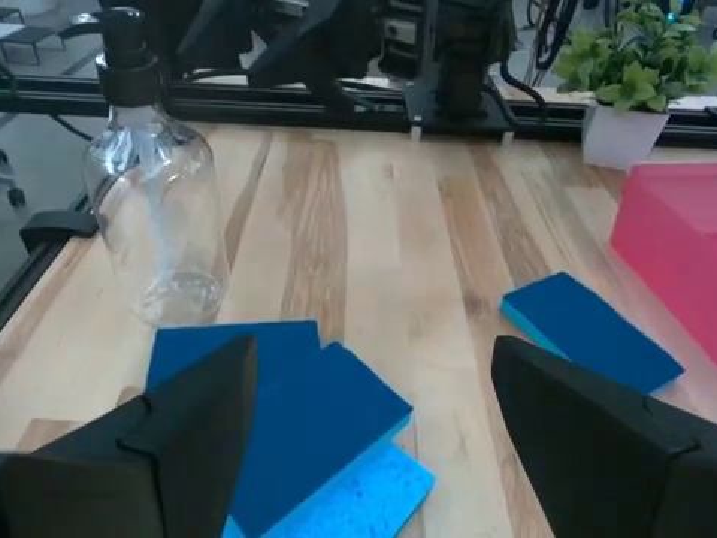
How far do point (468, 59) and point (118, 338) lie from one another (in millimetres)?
455

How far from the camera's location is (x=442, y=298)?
0.388 metres

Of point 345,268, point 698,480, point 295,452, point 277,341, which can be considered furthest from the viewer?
point 345,268

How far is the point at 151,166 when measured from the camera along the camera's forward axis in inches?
10.47

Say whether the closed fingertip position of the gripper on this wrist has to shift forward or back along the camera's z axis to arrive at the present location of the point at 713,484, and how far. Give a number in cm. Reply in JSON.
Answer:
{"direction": "back", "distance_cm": 5.5}

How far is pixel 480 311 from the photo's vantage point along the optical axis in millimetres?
378

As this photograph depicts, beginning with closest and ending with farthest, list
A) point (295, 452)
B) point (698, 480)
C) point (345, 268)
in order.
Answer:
point (698, 480), point (295, 452), point (345, 268)

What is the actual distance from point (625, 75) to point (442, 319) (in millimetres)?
315

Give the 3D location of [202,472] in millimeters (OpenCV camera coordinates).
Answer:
(-24, 31, 72)

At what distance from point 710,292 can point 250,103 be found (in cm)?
51.3

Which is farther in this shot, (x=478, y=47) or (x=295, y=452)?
(x=478, y=47)

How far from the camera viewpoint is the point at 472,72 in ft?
1.802

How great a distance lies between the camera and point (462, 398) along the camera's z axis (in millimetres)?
314

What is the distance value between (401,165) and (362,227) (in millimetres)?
137

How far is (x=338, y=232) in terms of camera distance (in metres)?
0.454

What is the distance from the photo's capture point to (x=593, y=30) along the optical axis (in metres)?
0.503

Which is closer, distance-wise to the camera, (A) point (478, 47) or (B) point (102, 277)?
(B) point (102, 277)

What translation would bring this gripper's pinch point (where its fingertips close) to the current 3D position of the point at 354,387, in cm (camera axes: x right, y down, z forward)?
(-0.7, 5.2, 18.1)

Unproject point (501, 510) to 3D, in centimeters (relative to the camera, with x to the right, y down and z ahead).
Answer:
(7.6, 12.9, 26.0)

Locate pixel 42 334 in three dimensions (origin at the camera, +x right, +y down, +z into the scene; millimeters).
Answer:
(-225, 46, 329)

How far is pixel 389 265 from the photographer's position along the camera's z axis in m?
0.418

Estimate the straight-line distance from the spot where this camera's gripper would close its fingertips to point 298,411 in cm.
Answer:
18.4

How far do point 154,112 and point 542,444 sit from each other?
258 millimetres

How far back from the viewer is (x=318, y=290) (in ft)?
1.277

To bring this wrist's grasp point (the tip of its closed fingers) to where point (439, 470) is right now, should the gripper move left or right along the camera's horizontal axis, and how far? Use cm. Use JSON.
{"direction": "right", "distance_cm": 4.2}

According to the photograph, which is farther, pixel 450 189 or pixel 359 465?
pixel 450 189

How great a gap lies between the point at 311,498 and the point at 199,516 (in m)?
0.188
